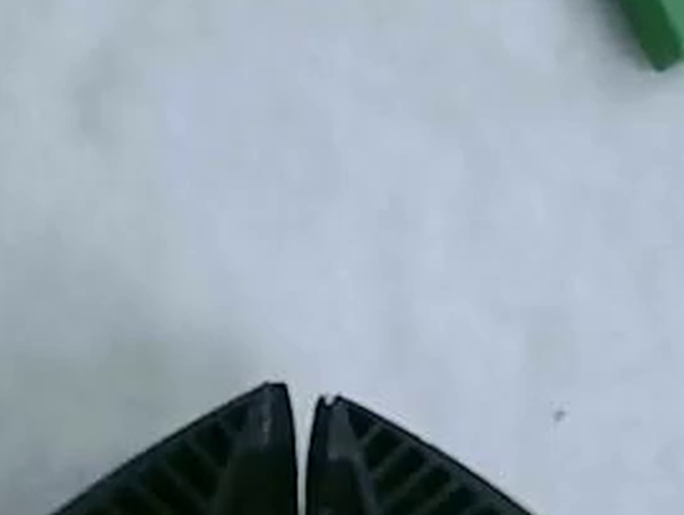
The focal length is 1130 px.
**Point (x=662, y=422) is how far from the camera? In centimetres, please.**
around 14.1cm

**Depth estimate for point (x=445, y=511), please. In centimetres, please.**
around 10.5cm

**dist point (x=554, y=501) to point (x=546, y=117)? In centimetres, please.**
around 4.7cm

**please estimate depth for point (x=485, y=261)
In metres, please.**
around 0.140m

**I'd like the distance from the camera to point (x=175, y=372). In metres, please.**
around 0.135m

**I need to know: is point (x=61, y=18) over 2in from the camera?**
yes

